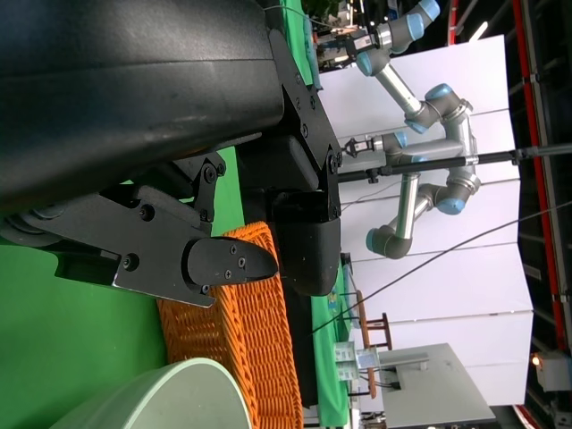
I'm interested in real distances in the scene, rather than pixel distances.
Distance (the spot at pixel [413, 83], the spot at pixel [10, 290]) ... 2.12 meters
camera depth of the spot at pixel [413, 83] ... 1.97 meters
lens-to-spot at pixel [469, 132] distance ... 1.71 meters
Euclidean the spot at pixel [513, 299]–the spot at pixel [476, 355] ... 0.41 meters
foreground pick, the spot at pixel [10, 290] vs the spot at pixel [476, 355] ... the spot at pixel [10, 290]
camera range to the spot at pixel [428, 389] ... 1.34 meters
